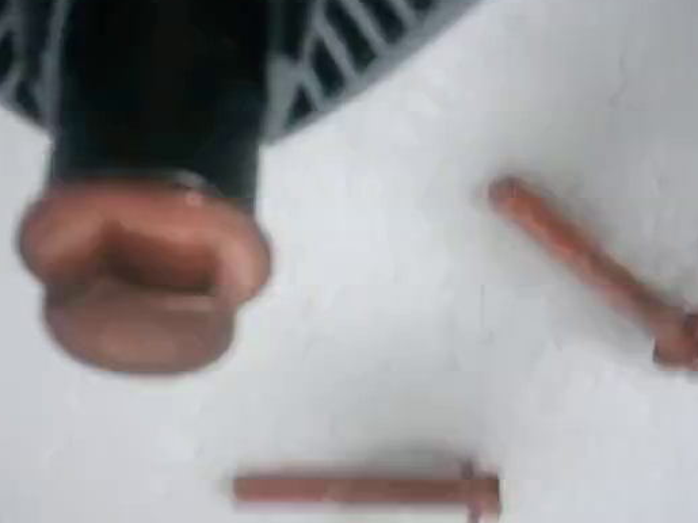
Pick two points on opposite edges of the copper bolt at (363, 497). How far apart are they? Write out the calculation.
Actual size ≈ 11.1 cm
Endpoints: (234, 496), (499, 500)
Size in pixels = √((499 − 234)² + (500 − 496)²) = 265 px
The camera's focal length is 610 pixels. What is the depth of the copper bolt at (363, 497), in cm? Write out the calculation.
Depth = focal length × actual size / size in pixels = 610 × 11.1 / 265 = 25.6 cm
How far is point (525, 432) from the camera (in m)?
0.266
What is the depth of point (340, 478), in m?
0.266
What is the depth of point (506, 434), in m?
0.267
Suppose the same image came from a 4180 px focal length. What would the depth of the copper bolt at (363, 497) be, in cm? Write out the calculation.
Depth = focal length × actual size / size in pixels = 4180 × 11.1 / 265 = 175.1 cm
